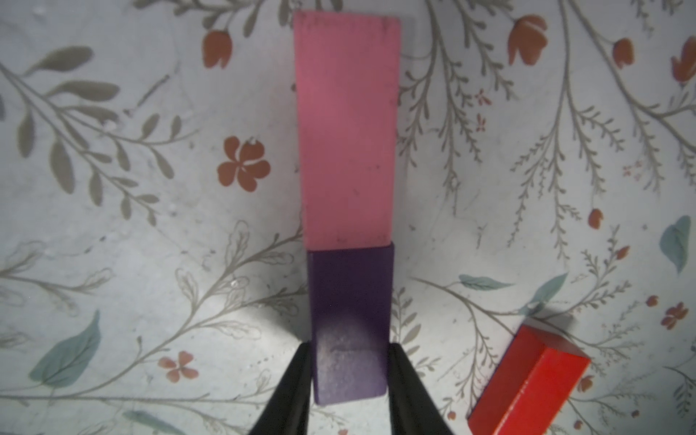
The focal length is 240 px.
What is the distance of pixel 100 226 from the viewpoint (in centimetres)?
7.7

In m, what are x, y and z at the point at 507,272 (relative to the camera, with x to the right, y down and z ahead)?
(0.072, 0.023, 0.109)

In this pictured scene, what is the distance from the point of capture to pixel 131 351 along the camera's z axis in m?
0.089

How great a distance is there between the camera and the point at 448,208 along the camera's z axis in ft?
0.313

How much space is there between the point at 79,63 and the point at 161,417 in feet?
0.393

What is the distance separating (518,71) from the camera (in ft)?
0.282

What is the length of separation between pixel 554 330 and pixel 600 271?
0.035 metres

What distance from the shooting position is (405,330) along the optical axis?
0.352 feet

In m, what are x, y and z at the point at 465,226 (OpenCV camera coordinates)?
(0.048, 0.004, 0.099)

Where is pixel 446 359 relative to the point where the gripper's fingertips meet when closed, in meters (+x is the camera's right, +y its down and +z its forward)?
(0.047, 0.013, 0.021)

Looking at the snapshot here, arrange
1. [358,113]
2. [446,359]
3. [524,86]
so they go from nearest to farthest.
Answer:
[358,113] → [524,86] → [446,359]

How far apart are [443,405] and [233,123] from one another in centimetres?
15.2

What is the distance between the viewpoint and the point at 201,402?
100mm

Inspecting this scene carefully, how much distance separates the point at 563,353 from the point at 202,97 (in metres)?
0.170

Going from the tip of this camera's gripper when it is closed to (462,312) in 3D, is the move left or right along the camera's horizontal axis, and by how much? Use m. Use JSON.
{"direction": "right", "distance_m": 0.052}

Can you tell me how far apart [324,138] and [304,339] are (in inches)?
2.99

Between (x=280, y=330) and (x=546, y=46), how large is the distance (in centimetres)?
13.9

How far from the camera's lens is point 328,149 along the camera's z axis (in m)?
0.068

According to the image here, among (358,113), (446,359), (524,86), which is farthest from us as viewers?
(446,359)

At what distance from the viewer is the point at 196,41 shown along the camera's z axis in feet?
0.226

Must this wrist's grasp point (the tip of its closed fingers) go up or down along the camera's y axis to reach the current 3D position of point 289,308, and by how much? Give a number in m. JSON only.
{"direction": "up", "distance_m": 0.017}

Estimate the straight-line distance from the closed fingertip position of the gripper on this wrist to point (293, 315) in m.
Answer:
0.026

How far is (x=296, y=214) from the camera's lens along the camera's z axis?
86 millimetres

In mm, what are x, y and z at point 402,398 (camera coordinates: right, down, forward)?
(16, 49, 71)

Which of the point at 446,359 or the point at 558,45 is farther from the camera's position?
the point at 446,359

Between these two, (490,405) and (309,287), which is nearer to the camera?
(309,287)

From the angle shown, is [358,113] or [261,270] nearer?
[358,113]
